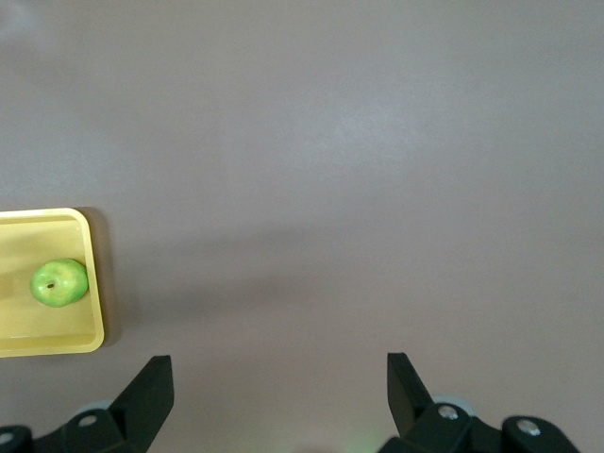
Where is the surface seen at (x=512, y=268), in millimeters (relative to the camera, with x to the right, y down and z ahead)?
(373, 72, 649)

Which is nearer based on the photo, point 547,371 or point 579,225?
point 579,225

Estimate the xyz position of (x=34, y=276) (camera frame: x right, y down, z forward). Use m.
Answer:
(-0.447, 0.080, 0.600)

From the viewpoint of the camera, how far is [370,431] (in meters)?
0.702

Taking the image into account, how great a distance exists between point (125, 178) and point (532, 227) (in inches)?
28.41

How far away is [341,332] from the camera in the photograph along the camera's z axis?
673 millimetres

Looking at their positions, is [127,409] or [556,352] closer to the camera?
[127,409]

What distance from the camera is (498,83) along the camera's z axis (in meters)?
0.602

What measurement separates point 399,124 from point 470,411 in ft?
1.816

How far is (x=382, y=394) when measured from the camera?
0.690 metres

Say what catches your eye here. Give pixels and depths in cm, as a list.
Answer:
- tray (94, 282): 63.8 cm

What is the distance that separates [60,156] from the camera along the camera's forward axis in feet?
2.082

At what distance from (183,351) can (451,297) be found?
506mm

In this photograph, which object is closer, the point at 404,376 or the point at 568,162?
the point at 404,376

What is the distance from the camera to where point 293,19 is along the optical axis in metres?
0.594

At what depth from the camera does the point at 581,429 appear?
69.2 cm

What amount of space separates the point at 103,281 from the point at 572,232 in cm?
84.7

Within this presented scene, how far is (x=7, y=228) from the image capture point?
65.0 cm
